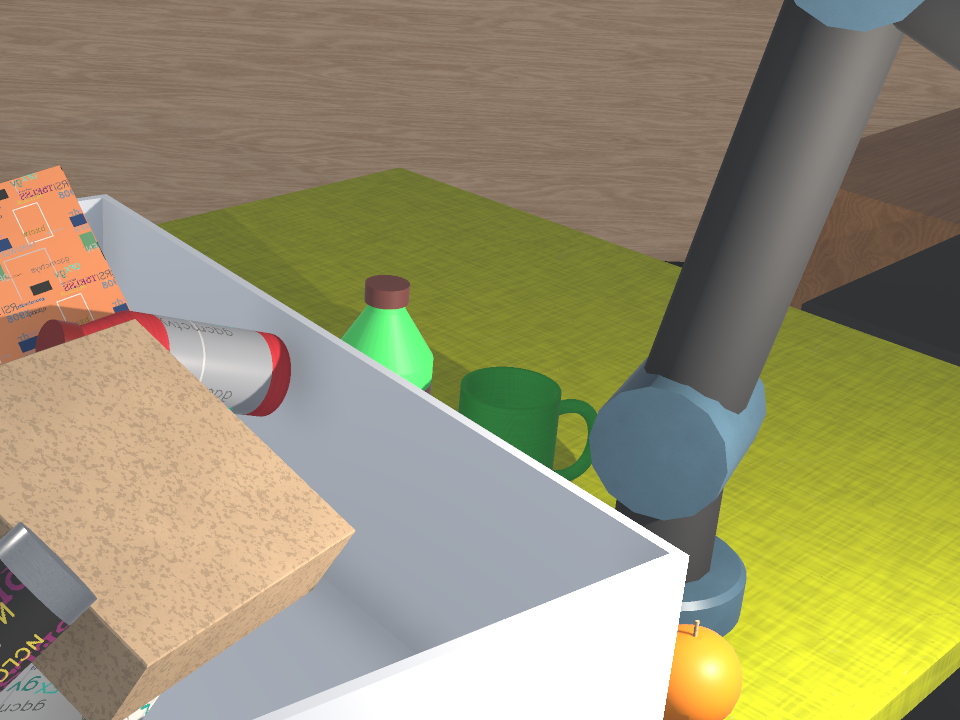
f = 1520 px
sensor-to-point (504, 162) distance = 3779 mm
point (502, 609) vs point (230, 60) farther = point (230, 60)
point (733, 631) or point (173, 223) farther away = point (173, 223)
